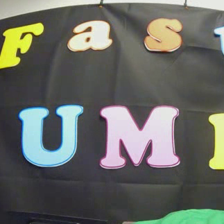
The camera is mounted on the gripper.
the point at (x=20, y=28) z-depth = 124.5 cm
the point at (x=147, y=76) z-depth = 106.3 cm
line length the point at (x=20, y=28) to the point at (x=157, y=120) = 107.0 cm
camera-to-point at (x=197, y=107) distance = 99.8 cm
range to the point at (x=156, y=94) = 103.5 cm
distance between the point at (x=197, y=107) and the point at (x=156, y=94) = 20.7 cm
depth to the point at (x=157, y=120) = 99.5 cm
